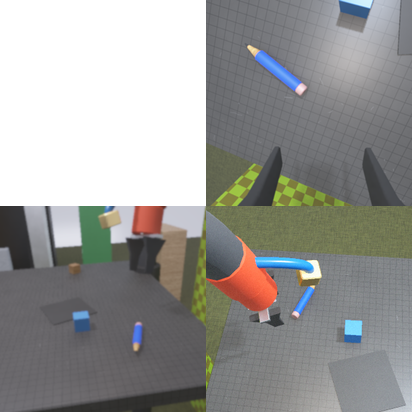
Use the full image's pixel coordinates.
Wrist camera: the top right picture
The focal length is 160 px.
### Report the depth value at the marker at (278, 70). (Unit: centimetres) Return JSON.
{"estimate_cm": 18.4}

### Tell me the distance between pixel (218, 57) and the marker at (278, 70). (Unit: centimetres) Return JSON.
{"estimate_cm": 9.2}

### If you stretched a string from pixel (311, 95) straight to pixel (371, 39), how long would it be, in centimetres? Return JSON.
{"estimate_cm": 9.3}

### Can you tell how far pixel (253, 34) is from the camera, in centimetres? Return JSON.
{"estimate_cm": 19.7}

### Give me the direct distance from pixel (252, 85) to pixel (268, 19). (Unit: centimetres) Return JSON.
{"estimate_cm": 8.4}

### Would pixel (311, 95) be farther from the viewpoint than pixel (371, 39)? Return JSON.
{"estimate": true}

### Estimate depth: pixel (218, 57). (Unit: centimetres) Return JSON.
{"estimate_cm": 21.6}

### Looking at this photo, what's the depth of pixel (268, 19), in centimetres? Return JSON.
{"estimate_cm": 18.8}

